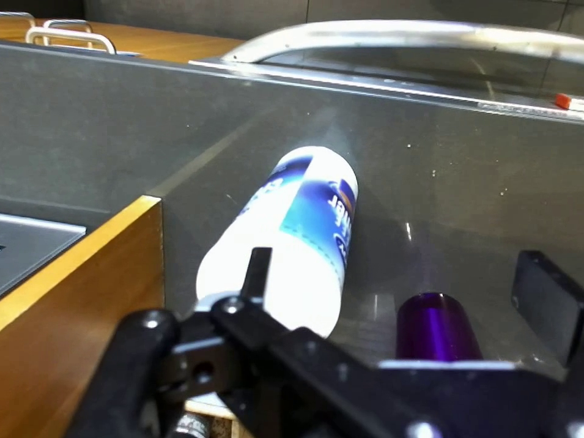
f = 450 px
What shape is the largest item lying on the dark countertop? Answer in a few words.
Roughly a cylinder
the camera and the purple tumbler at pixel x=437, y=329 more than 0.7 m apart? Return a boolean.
False
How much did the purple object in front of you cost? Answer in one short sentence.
I can't tell its price from the photo.
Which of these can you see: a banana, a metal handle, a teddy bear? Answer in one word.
Handle
